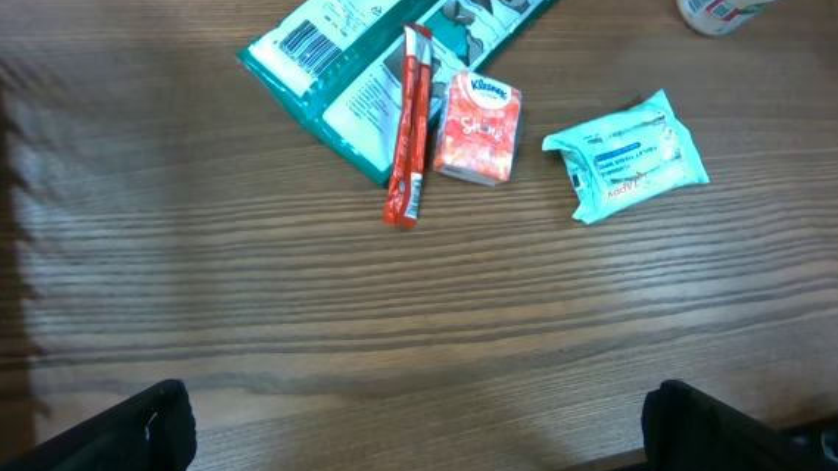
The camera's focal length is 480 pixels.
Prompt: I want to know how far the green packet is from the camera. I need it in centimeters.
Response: Estimated at 34.5 centimeters.

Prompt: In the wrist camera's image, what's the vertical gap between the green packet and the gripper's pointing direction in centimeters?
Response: Just 3.5 centimeters up.

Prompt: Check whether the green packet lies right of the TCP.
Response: No.

